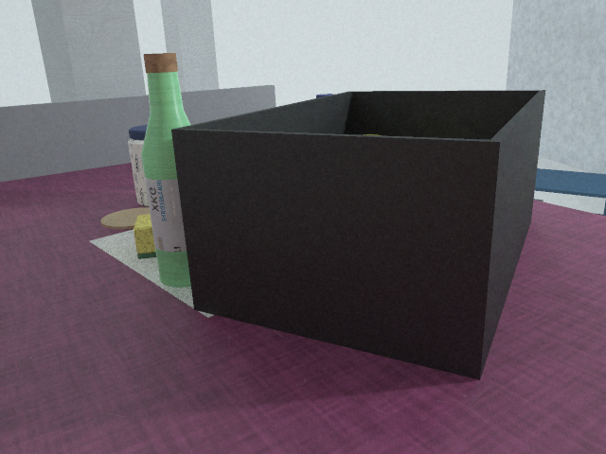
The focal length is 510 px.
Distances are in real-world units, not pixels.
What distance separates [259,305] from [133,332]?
11.4 centimetres

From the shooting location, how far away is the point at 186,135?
1.371ft

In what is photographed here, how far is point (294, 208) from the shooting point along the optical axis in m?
0.390

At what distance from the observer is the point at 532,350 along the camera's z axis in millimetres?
392

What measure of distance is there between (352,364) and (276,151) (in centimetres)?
17.2

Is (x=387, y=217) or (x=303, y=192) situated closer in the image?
(x=387, y=217)

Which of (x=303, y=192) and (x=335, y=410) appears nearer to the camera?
(x=335, y=410)

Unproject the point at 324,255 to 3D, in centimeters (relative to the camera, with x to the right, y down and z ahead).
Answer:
(1.6, 2.2, 39.0)

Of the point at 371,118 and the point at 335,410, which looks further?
the point at 371,118

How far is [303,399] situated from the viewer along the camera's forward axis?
34.8 centimetres

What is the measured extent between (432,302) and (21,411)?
0.971 feet

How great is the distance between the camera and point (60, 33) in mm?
1504

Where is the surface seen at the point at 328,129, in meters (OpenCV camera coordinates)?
(0.033, -0.131, 0.674)

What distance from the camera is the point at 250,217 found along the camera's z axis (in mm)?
412

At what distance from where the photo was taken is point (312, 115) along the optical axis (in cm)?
63.1

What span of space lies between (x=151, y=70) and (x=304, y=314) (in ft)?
0.876

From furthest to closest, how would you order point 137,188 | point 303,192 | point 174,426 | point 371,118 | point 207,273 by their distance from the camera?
point 137,188
point 371,118
point 207,273
point 303,192
point 174,426

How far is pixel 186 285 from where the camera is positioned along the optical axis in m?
0.526

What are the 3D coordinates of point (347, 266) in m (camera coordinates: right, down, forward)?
(0.034, 0.030, 0.383)

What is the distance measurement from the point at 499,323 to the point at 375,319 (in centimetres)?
12.2

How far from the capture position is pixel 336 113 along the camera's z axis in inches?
27.23

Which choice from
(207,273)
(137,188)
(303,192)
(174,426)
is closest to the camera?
(174,426)

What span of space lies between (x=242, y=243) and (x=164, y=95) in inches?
6.66
